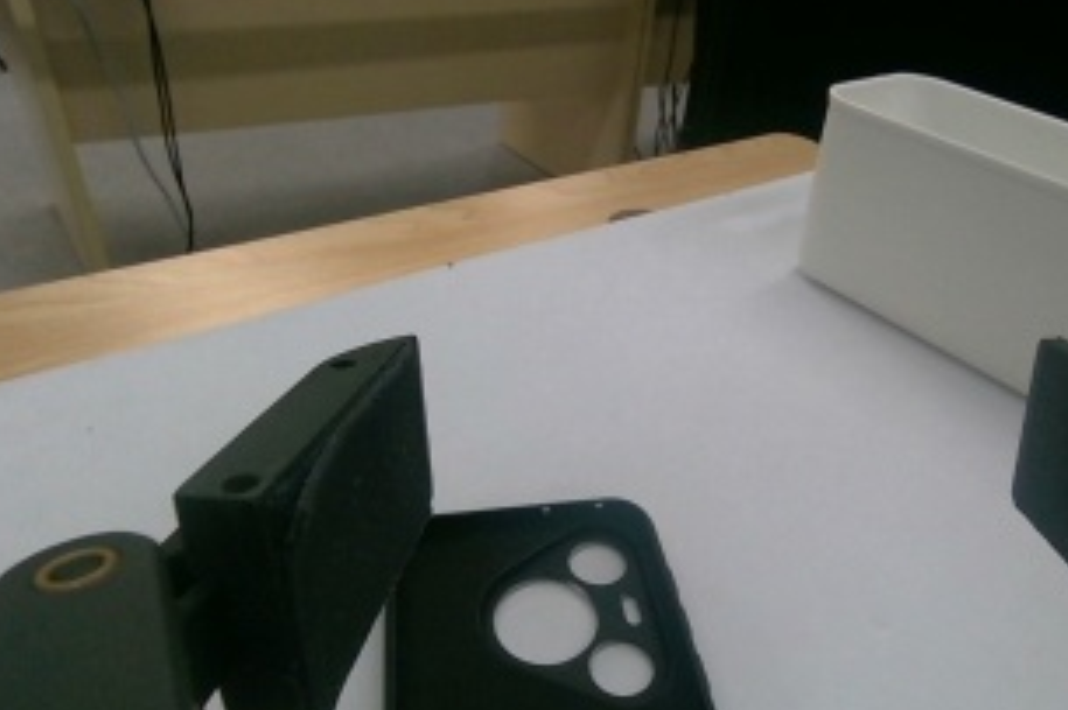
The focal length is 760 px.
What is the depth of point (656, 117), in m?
1.846
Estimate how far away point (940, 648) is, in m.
0.225
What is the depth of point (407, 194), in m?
1.911
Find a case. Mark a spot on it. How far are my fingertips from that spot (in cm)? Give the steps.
Where the fingertips would meet: pixel (711, 384), depth: about 11.2 cm
Case: pixel (548, 669), depth: about 20.0 cm
Forward = object depth - fingertip depth = 20.0 - 11.2 = 8.8 cm
Right of the fingertips: about -3.5 cm
Down from the fingertips: about 7.7 cm
Straight-line distance = sqrt(forward^2 + right^2 + down^2) = sqrt(8.8^2 + (-3.5)^2 + 7.7^2) = 12.2 cm
